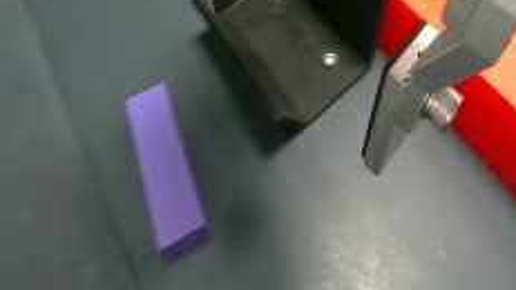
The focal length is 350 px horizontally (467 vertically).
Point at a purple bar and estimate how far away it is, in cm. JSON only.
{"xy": [177, 217], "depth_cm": 23.0}
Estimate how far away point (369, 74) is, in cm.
30.6
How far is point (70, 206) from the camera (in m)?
0.227
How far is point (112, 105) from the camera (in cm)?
29.3
